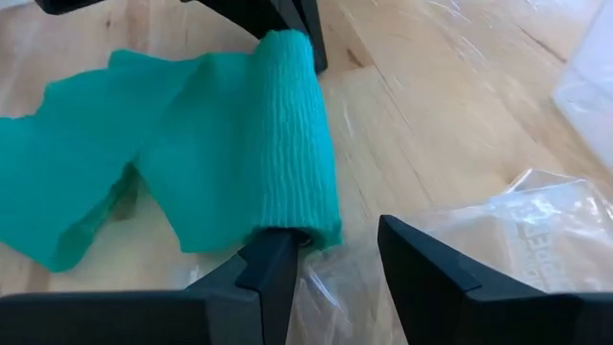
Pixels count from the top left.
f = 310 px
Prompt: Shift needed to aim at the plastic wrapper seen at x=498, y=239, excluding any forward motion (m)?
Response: right 0.057 and down 0.005

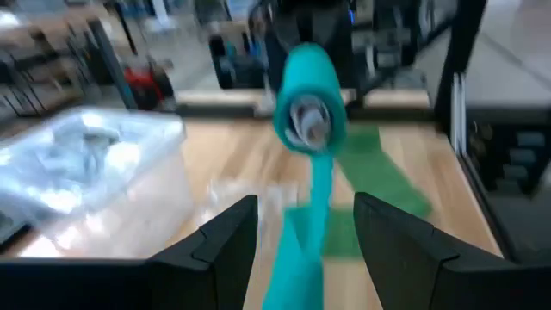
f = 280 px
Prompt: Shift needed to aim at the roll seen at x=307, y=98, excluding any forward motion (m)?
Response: right 0.002 and up 0.039

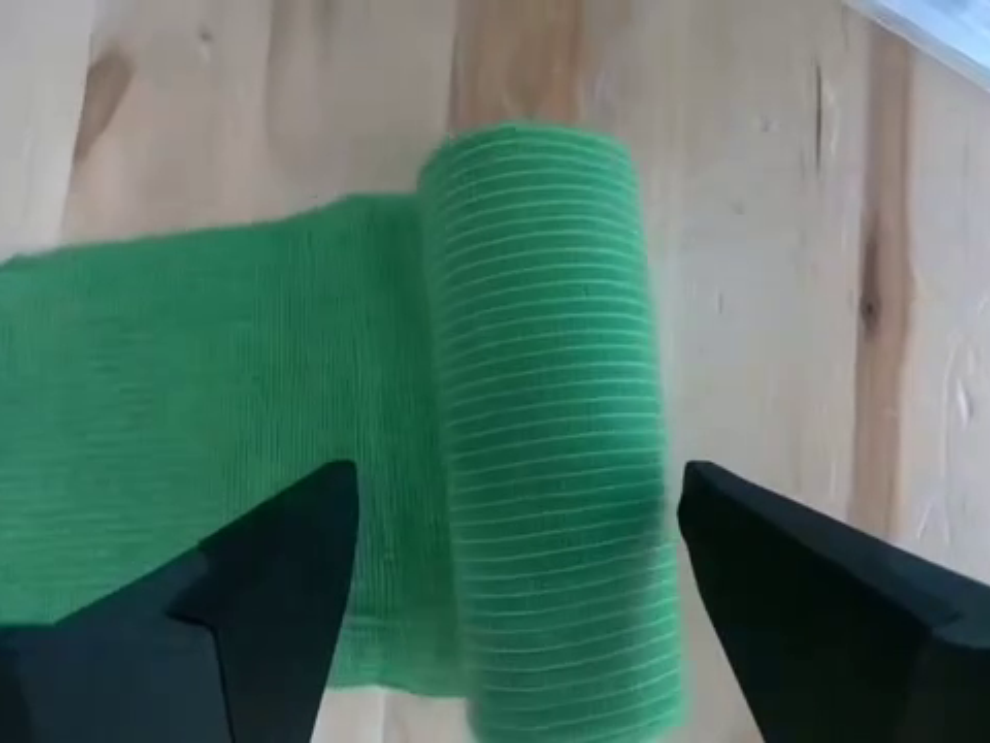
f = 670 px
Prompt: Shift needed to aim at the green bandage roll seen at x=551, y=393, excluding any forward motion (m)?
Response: right 0.004 and up 0.016

